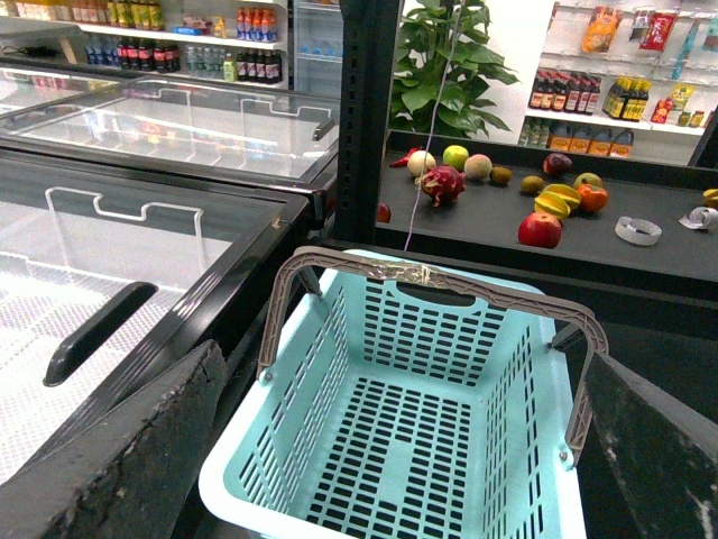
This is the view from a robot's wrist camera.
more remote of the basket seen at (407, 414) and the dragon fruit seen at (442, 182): dragon fruit
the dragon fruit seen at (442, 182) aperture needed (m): 0.105
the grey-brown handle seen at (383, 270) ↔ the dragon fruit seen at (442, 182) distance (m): 0.900
